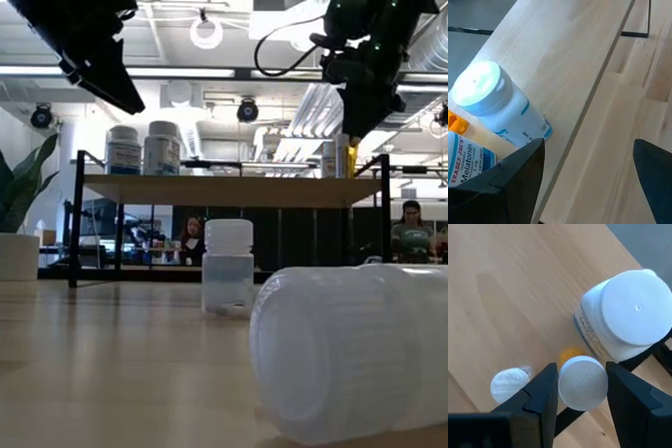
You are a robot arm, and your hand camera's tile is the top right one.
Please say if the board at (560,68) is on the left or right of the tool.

Left.

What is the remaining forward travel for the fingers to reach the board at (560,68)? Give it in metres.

0.142 metres.

